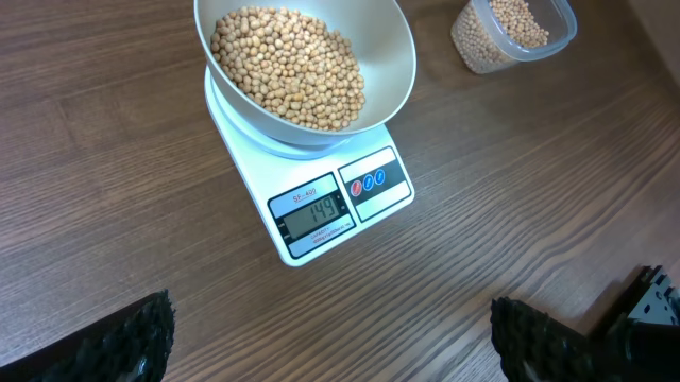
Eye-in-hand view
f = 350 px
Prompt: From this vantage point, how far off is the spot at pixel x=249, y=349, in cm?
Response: 27.0 centimeters

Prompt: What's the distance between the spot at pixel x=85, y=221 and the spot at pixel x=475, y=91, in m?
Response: 0.441 meters

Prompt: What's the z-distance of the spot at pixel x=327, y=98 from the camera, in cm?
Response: 28.8 centimeters

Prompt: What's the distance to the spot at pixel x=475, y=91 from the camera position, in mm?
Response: 448 millimeters

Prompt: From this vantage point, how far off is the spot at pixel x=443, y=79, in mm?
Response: 430 millimeters

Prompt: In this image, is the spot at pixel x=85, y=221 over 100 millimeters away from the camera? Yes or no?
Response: yes

